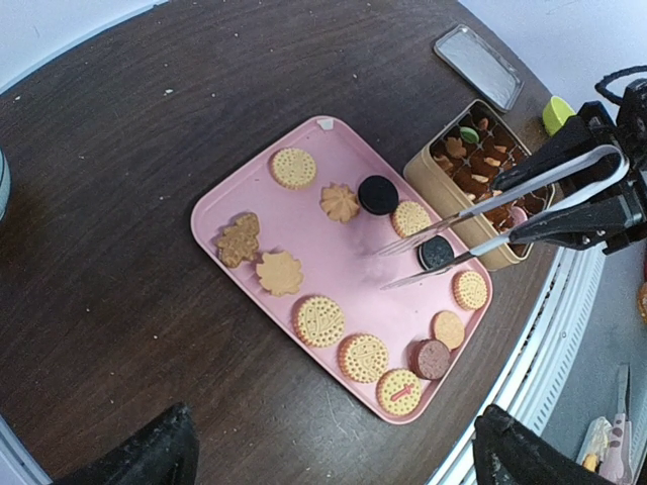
[request] Find the depth of the spot at [446, 72]. Give it in mm. Answer in JSON.
[reply] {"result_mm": 514}
[request] Range to the spot at [406, 99]? Give it in mm. Answer in JSON.
[reply] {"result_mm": 455}
[request] depth from camera for the spot at [225, 249]
Give it in mm. Answer in JSON.
[reply] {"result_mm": 301}
